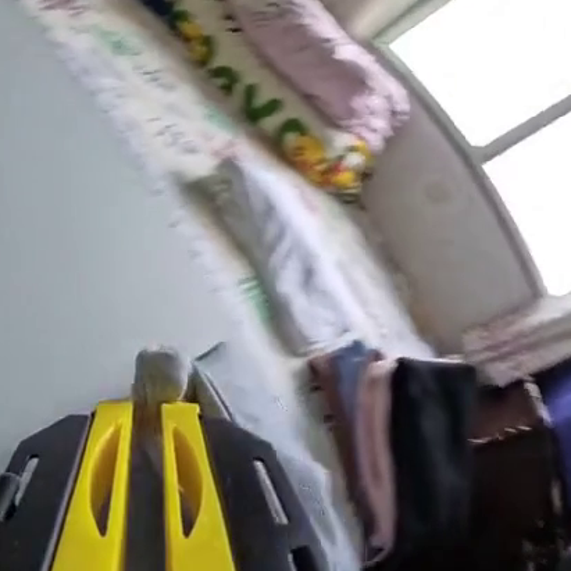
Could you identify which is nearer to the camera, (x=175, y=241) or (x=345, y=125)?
(x=175, y=241)

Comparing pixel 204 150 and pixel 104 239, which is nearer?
pixel 104 239

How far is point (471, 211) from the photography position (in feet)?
4.882

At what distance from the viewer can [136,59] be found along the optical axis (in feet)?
2.619

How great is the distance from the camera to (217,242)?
0.562 metres

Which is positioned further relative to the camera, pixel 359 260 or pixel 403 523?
pixel 359 260

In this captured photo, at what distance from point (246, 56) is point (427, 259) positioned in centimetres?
95.5

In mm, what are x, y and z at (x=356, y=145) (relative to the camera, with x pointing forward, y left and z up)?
(1201, -230, 425)

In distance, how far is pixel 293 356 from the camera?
1.831ft

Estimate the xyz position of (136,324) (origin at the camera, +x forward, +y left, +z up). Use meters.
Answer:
(0.343, 0.136, -0.033)

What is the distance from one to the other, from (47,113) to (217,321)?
1.144ft

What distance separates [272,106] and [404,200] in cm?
69.5

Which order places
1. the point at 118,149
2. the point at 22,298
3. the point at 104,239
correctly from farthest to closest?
the point at 118,149, the point at 104,239, the point at 22,298

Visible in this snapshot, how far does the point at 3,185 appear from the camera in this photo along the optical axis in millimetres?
311

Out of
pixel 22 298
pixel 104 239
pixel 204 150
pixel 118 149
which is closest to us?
pixel 22 298

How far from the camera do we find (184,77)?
0.940 metres

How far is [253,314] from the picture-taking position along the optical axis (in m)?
0.530

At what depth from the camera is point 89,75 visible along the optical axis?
583mm

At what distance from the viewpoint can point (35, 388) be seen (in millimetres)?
230

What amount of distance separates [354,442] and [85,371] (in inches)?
15.73

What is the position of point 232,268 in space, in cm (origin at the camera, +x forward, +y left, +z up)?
(55.5, 7.3, 2.4)

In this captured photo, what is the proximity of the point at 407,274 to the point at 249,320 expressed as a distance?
119.9cm

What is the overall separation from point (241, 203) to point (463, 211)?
45.78 inches
